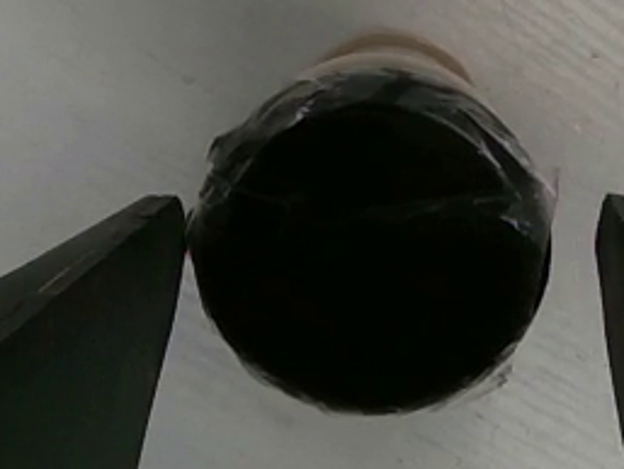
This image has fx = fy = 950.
<question>distance from pixel 600,35 to pixel 74,44? Use m. Round it.</question>
<answer>0.12 meters.</answer>
<question>Let me know the depth of pixel 190,309. Use m. Round it.</question>
<answer>0.22 meters.</answer>
<question>i need the depth for pixel 532,134
Use m. Round it.</question>
<answer>0.21 meters.</answer>
<question>Compute the depth of pixel 600,35 in camera coordinates. Use m. Round it.</question>
<answer>0.20 meters.</answer>
